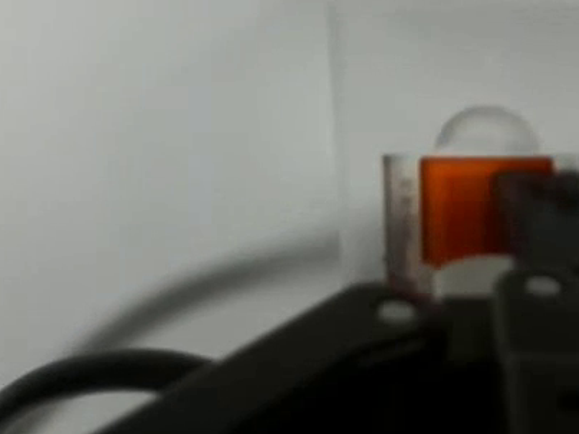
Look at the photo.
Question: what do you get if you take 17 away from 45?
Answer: 45 minus 17 is 28.

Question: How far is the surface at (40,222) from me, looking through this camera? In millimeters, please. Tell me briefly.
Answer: Looks like 231 millimetres.

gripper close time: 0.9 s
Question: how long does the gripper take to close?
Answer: 0.9 s

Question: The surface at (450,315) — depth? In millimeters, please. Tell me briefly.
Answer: That's 131 millimetres.

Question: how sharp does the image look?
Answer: pretty blurry and soft

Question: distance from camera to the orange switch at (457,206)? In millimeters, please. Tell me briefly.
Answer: The camera is 172 millimetres from the orange switch at (457,206).

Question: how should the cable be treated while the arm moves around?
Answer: keep it slack and don't snag it

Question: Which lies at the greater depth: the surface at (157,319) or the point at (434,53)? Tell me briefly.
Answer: That would be the surface at (157,319).

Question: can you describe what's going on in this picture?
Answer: a dark gripper reaches in from the lower right toward a small object with a bright orange part, set against a pale, whitish background. a black cable curves in at the lower left and casts a soft shadow.

